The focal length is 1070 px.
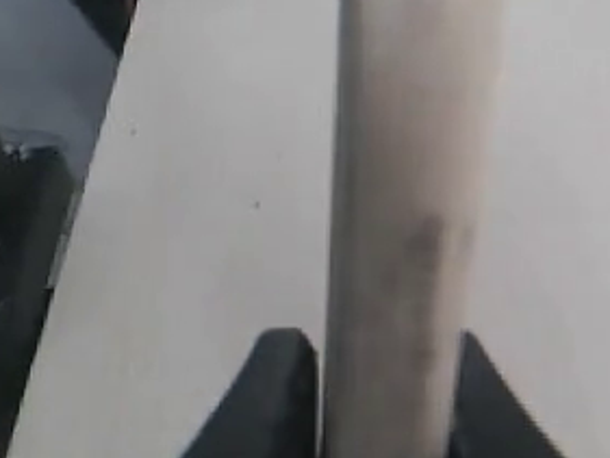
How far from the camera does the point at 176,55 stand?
63.8 centimetres

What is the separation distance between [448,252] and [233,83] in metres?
0.53

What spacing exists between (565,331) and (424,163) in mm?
335

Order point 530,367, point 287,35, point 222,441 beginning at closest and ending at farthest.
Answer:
point 222,441, point 530,367, point 287,35

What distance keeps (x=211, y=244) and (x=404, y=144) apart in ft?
1.35

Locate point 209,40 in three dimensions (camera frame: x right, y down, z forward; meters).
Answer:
(-0.058, -0.114, 0.645)

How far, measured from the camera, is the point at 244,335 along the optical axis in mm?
429

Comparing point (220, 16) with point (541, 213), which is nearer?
point (541, 213)

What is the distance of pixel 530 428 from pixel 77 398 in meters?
0.34

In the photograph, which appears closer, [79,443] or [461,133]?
[461,133]

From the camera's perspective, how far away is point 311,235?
47.2cm

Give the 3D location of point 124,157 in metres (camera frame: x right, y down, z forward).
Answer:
(-0.093, -0.037, 0.558)

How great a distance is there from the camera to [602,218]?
44.0 cm

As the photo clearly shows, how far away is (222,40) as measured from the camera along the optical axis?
641 millimetres

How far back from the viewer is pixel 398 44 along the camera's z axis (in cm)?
6.8

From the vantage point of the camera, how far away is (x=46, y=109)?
4.236ft

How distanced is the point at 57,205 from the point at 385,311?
44.2 centimetres

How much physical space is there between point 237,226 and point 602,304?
169 mm

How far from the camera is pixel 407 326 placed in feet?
0.26

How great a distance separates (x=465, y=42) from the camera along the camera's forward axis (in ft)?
0.22

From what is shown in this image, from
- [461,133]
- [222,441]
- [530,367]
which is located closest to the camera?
[461,133]

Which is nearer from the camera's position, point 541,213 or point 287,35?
point 541,213

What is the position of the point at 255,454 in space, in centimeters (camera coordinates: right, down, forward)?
(-0.4, 1.8, 9.1)
